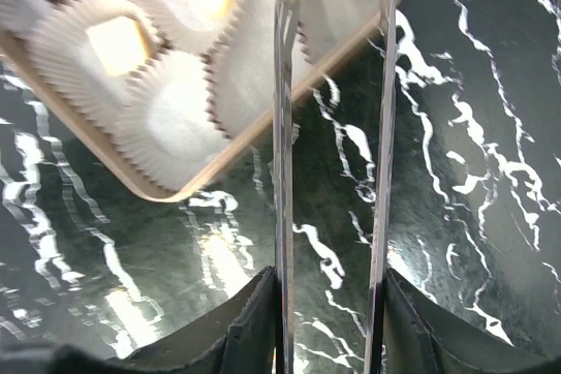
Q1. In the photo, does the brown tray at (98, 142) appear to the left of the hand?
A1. Yep

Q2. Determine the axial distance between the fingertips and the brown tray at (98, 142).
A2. 99 millimetres

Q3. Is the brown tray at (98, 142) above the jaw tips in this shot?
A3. Yep

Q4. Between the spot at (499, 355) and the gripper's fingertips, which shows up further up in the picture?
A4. The gripper's fingertips

